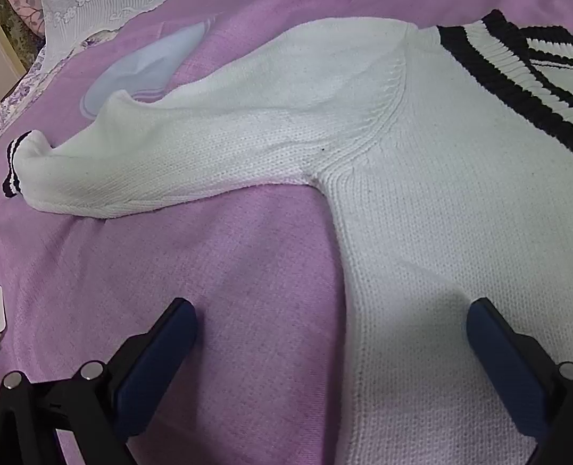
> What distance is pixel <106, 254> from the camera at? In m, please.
Looks like 0.154 m.
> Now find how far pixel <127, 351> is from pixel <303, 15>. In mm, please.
I get 271 mm.
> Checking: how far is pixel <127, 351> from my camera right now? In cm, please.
About 8.0 cm from the camera.
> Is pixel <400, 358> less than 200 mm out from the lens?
Yes
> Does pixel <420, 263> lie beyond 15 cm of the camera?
No
